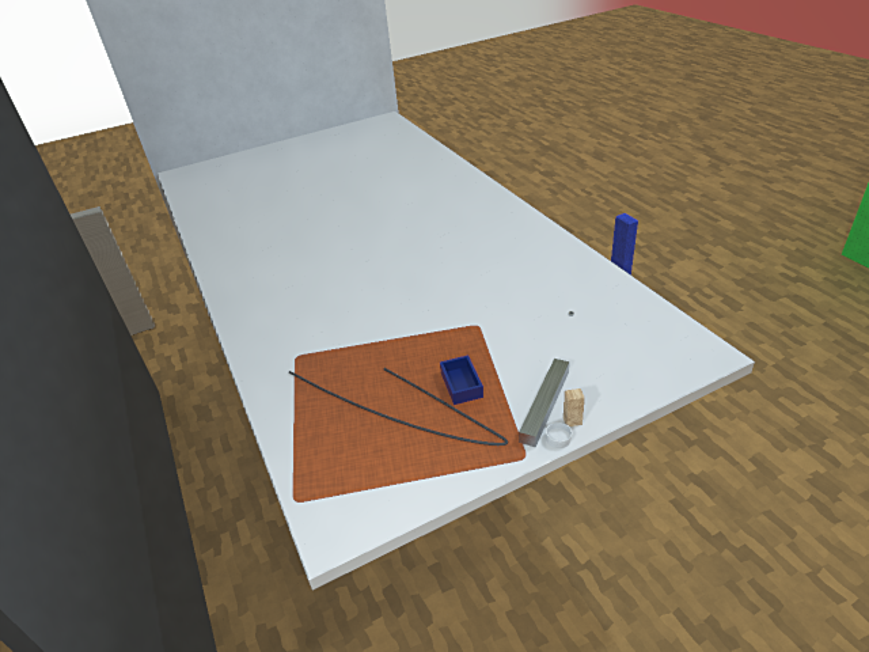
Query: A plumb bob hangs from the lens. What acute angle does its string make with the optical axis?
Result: Roughly 51°.
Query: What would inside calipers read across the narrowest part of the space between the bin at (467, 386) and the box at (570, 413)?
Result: Roughly 0.135 metres.
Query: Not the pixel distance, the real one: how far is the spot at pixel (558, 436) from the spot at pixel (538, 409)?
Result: Roughly 0.052 metres.
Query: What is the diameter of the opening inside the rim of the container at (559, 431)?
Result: Roughly 0.037 metres.
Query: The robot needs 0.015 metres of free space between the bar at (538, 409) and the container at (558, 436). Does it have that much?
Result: Nope.
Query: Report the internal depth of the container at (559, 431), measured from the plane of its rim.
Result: Roughly 0.012 metres.
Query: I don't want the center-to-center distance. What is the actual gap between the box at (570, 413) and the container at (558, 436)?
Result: Roughly 0.008 metres.
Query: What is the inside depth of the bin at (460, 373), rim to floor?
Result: Roughly 0.022 metres.
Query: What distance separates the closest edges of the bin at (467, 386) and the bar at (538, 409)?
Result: Roughly 0.087 metres.
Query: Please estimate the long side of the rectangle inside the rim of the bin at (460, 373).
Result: Roughly 0.073 metres.
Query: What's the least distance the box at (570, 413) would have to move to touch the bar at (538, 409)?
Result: Roughly 0.020 metres.
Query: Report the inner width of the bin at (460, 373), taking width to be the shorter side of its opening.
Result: Roughly 0.043 metres.
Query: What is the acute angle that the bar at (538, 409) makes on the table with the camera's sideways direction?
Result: Roughly 64°.
